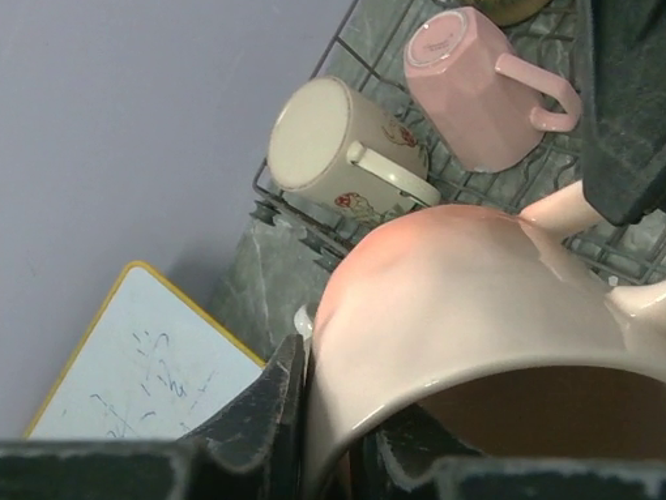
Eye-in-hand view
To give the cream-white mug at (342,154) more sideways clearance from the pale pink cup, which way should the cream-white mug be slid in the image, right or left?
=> left
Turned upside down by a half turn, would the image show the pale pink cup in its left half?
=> yes
